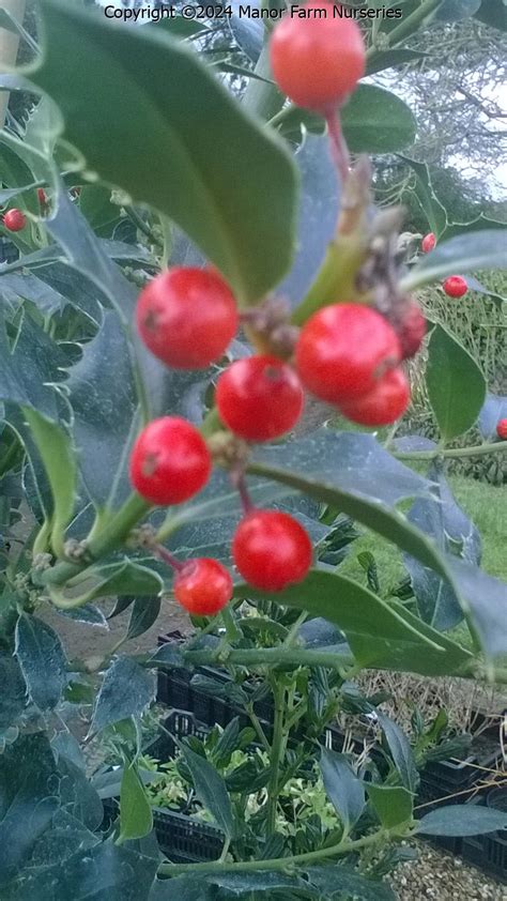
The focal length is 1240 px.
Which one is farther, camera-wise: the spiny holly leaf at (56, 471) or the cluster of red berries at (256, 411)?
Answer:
the spiny holly leaf
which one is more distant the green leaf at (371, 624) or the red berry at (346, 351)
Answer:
the green leaf
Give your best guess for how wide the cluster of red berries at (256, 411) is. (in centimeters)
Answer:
2.3 centimetres
